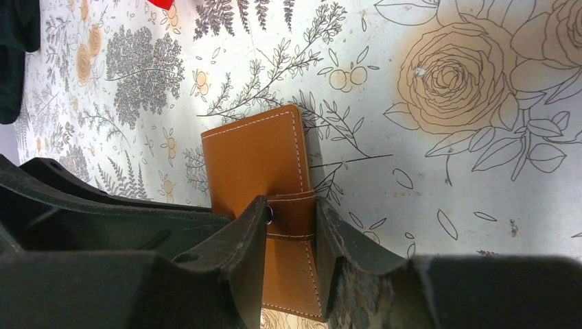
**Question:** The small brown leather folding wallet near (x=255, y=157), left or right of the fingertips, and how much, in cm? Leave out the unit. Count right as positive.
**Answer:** -1.9

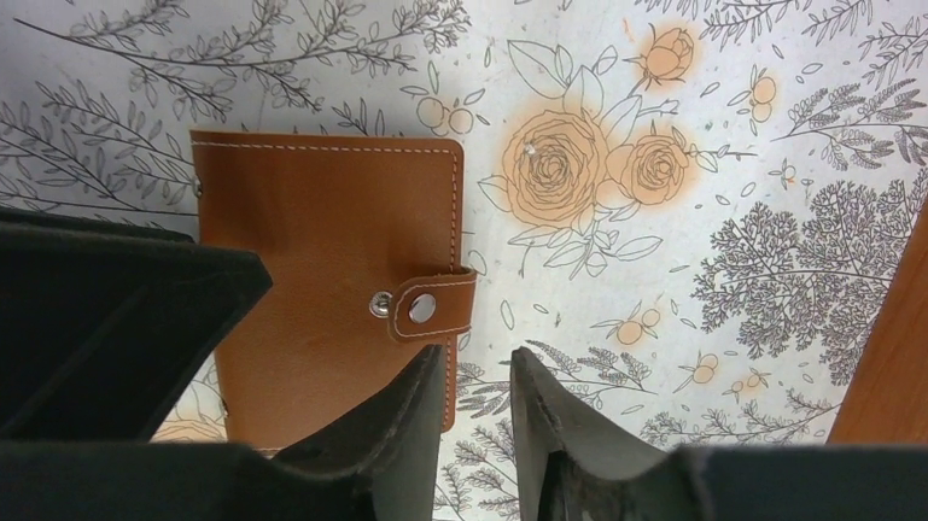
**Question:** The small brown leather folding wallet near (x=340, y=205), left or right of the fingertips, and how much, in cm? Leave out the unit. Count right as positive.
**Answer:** -4.0

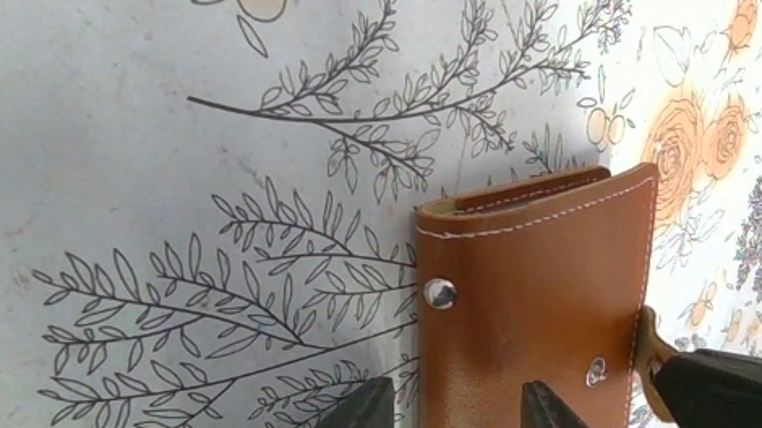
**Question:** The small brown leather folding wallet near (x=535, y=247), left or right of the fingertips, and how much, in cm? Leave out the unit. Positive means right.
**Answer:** 1.7

